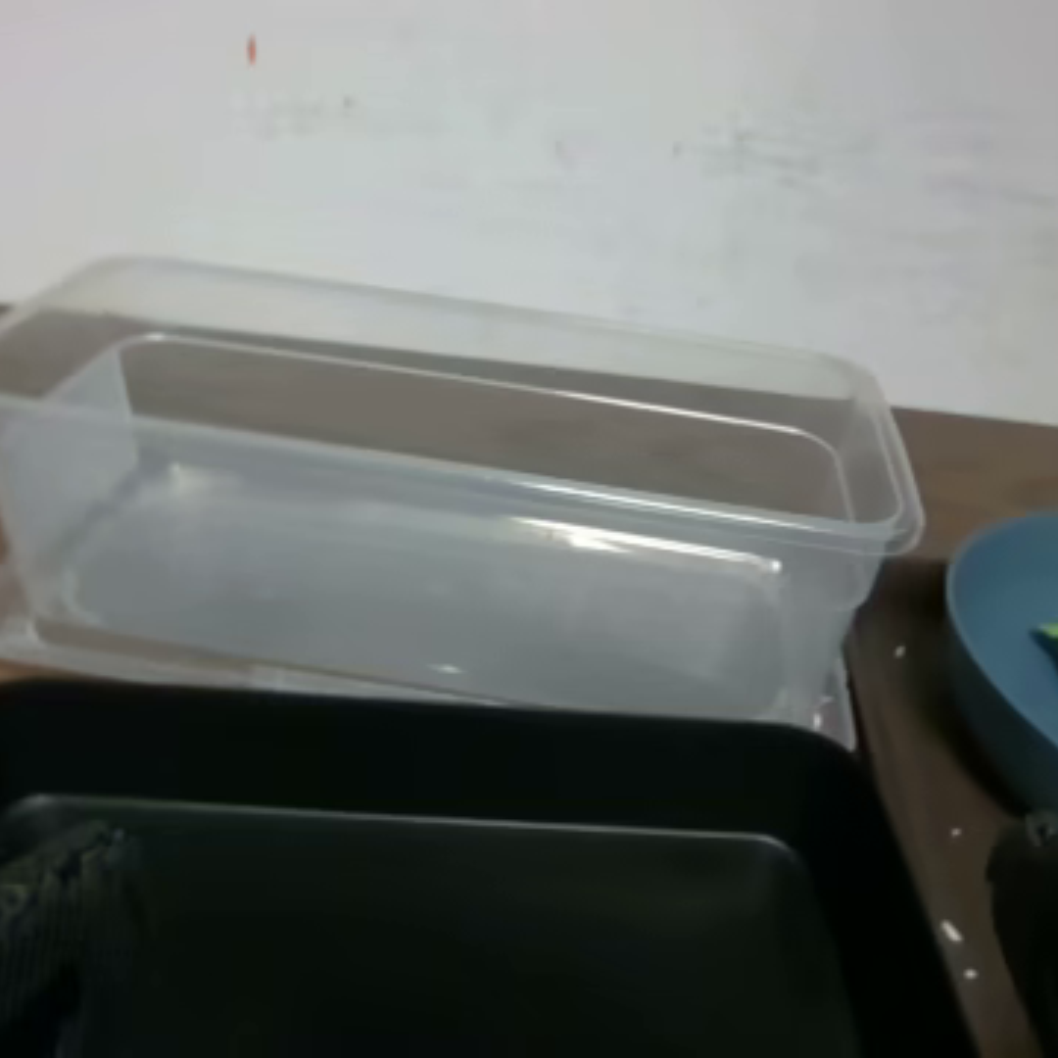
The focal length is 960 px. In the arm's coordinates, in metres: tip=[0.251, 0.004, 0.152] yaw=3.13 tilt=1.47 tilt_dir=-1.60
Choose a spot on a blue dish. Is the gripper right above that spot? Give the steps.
Blue dish: at (1056, 568)
Spot straight below the gripper: below the picture
Error right in the picture ~ 0.229 m
Error up in the picture ~ 0.273 m
Picture right, in the arm's axes = (cos(yaw), sin(yaw)) = (cos(3.13), sin(3.13)) = (-1.000, 0.012)
Picture up, in the arm's axes = (-sin(yaw), cos(yaw)) = (-0.012, -1.000)
Move = error right * picture right + error up * picture up = 0.229 * (-1.000, 0.012) + 0.273 * (-0.012, -1.000) = (-0.232, -0.270) m
New position = tip + move = (0.251, 0.004) + (-0.232, -0.270) = (0.019, -0.266) m
Distance to move = sqrt((-0.232)**2 + (-0.270)**2) = 0.356 m
Lined up (within 0.02 m)? 0.356 >= 0.02, so no
